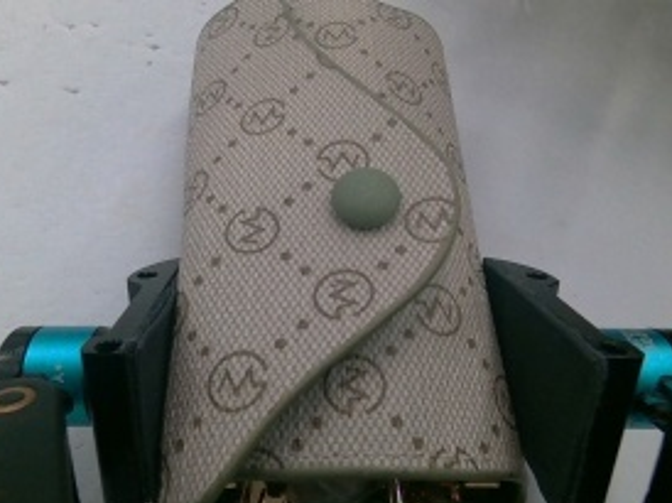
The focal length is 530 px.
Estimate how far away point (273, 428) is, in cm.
6.9
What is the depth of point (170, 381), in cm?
7.5
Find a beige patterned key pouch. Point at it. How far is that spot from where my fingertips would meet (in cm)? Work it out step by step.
Where the fingertips would meet: pixel (335, 329), depth ≈ 11.4 cm
Beige patterned key pouch: pixel (337, 398), depth ≈ 7.0 cm
Ahead = object depth - fingertip depth = 7.0 - 11.4 = -4.4 cm
Right of the fingertips ≈ -0.3 cm
Down from the fingertips ≈ 0.6 cm
Distance = √(ahead² + right² + down²) = √((-4.4)² + (-0.3)² + 0.6²) = 4.5 cm
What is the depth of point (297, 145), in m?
0.09
